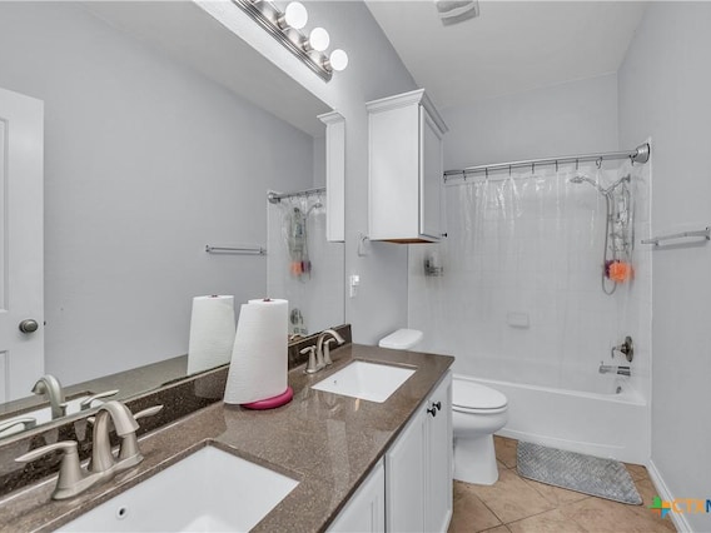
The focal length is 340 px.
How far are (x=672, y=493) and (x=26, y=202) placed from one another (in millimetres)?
2685

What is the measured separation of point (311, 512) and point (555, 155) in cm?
301

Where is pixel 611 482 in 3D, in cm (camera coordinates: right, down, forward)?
(141, 119, 188)

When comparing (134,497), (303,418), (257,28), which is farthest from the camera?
(257,28)

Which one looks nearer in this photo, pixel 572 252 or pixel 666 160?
pixel 666 160

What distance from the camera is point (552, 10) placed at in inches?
78.2

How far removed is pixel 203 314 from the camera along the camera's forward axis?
1006 millimetres

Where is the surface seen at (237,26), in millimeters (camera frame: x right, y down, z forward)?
(-386, -782, 1111)

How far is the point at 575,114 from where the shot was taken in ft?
8.74

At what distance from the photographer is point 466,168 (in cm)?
281

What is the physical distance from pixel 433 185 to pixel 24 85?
1.82 m

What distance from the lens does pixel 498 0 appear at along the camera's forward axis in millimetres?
1915

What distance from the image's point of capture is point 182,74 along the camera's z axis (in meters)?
0.93

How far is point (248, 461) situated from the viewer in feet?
2.37

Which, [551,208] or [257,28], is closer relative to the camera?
[257,28]

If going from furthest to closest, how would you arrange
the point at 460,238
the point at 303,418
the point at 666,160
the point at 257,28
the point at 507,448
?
1. the point at 460,238
2. the point at 507,448
3. the point at 666,160
4. the point at 257,28
5. the point at 303,418

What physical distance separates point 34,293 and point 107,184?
267mm

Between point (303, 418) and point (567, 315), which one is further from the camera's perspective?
point (567, 315)

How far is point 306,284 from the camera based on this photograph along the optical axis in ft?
4.86

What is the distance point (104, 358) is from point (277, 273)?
2.02 feet

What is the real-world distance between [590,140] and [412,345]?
212 cm

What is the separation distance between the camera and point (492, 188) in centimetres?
268

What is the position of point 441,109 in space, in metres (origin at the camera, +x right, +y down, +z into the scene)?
(0.79, -1.45, 3.13)
